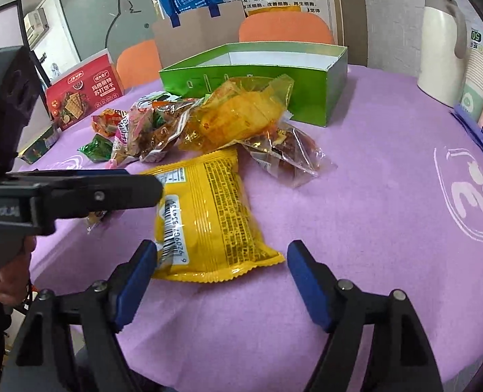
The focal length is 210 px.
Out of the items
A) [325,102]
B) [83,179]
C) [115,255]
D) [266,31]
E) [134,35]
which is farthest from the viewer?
[134,35]

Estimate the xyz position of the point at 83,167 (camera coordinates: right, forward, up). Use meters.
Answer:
(-0.241, 0.250, 0.043)

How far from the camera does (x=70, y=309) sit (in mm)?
50

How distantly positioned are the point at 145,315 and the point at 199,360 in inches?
1.85

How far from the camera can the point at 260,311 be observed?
4.24 inches

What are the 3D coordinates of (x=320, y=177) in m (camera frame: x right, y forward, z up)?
(0.069, 0.170, 0.015)

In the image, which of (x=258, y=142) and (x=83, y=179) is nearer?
(x=83, y=179)

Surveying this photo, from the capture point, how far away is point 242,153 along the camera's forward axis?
20.5 cm

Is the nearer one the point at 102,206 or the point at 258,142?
the point at 102,206

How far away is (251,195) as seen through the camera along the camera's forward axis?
0.168m

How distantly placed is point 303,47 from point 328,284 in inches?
16.12

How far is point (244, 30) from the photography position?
58.2 cm

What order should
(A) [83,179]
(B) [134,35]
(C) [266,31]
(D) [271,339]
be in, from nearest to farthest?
(A) [83,179]
(D) [271,339]
(C) [266,31]
(B) [134,35]

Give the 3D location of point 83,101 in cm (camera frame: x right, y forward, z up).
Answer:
(-44.2, 42.0, 27.0)

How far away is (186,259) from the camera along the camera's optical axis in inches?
4.50

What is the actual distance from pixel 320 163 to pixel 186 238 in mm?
133

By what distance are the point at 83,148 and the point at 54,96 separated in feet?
1.328

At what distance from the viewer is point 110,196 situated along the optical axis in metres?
0.086

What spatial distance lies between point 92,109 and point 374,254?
0.679 m

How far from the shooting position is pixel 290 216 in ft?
0.490

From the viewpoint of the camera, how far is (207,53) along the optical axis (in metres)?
0.361

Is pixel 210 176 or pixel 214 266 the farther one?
pixel 210 176

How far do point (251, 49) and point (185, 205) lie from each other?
41.1 cm
